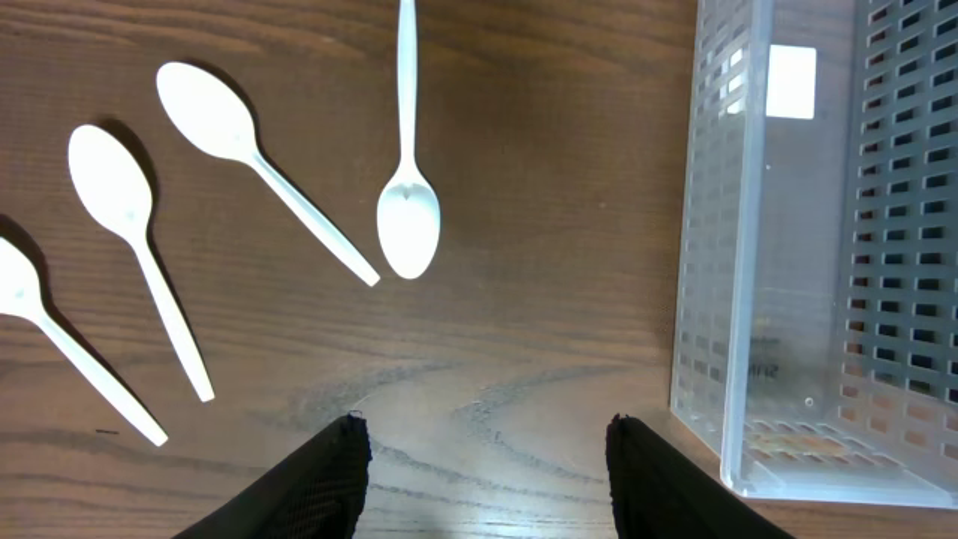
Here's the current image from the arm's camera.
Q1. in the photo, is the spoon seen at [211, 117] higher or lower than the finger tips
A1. The spoon seen at [211, 117] is higher in the photo.

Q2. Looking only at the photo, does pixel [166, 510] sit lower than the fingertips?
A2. Yes.

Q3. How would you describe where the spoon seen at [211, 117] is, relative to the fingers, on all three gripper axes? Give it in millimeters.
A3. Travel 158 mm left, 29 mm up and 222 mm forward.

